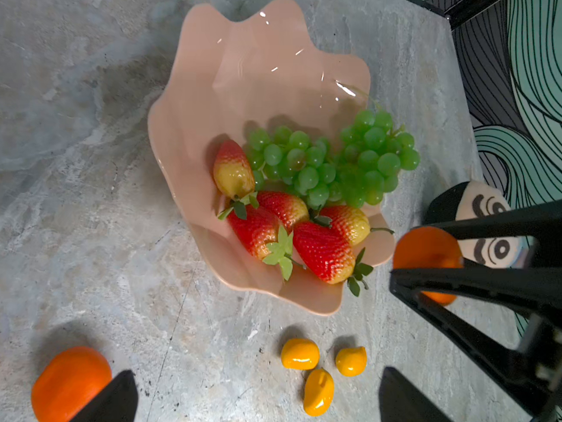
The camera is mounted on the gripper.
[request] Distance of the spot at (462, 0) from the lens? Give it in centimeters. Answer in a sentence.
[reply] The spot at (462, 0) is at a depth of 60 cm.
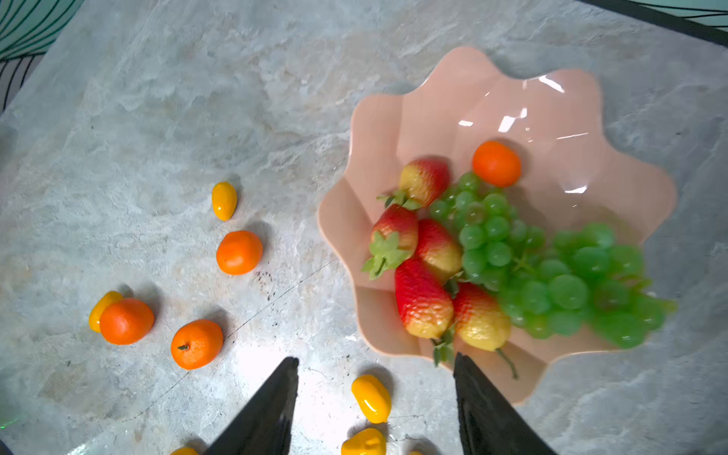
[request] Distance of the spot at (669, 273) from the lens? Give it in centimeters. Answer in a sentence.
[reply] The spot at (669, 273) is at a depth of 23 cm.
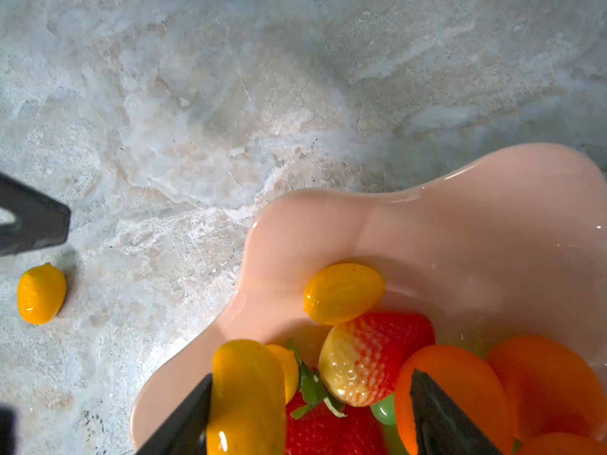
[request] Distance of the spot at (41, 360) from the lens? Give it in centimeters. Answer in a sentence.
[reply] The spot at (41, 360) is at a depth of 21 cm.
